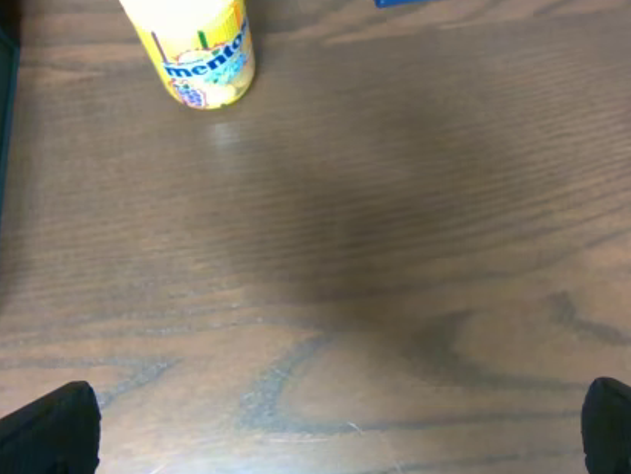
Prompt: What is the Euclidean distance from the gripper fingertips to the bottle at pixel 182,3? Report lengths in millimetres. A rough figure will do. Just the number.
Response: 197

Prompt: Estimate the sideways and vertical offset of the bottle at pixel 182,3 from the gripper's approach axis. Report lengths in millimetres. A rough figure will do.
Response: left: 68 / up: 75

